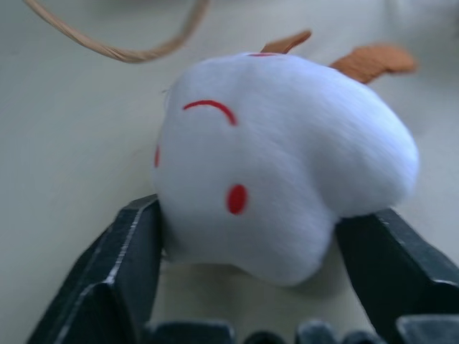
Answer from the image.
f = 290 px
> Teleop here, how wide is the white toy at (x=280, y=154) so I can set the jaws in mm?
About 71 mm across.
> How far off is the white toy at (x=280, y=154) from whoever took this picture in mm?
The camera is 72 mm from the white toy at (x=280, y=154).
